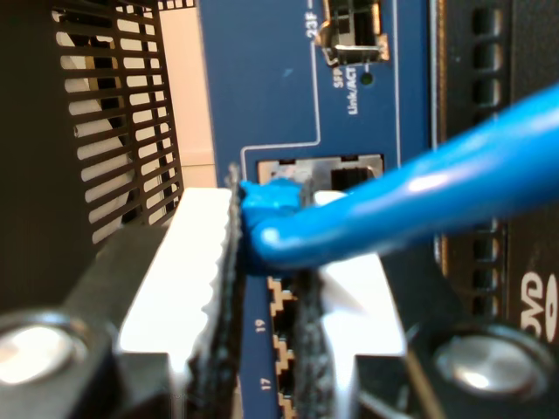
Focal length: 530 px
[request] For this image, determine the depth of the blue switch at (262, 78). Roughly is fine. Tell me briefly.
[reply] Around 4 inches.
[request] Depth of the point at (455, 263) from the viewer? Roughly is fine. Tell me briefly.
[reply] Roughly 4 inches from the viewpoint.
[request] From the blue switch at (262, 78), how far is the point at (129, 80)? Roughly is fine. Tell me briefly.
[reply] About 14 inches, straight-line.
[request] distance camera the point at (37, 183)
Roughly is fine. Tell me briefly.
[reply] Close to 12 inches.
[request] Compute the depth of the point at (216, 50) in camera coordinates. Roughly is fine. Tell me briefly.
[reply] 4 inches from the camera.
